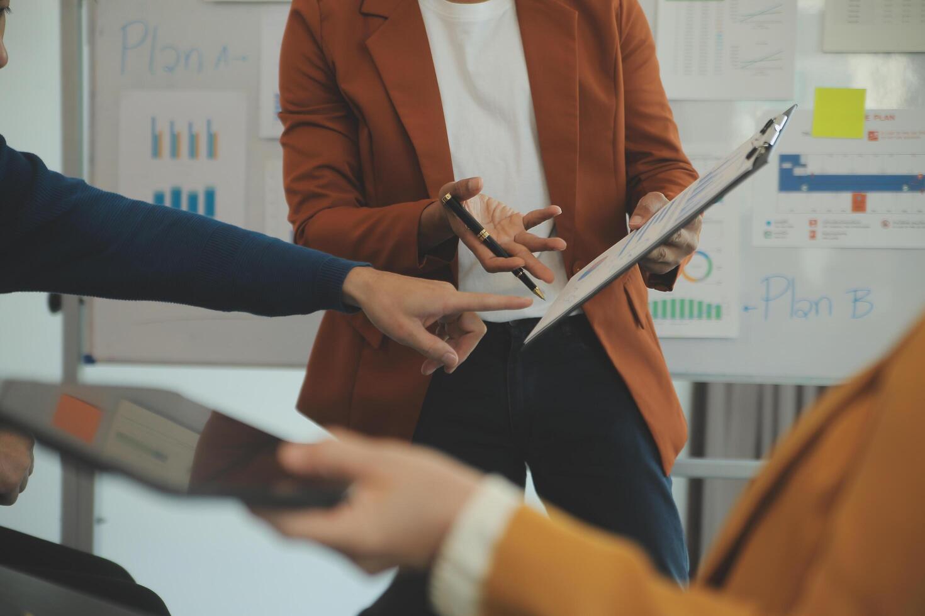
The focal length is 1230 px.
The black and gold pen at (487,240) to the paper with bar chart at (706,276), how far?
About 2.6 feet, straight-line.
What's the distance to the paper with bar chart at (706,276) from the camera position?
6.1 feet or so.
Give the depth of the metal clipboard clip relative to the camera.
3.1 feet, roughly.
